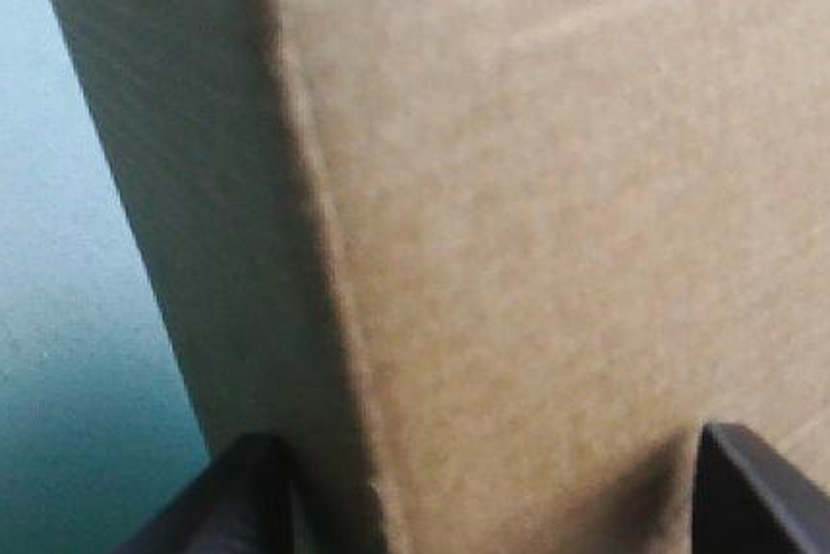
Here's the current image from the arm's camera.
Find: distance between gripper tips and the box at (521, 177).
About 0.046 m.
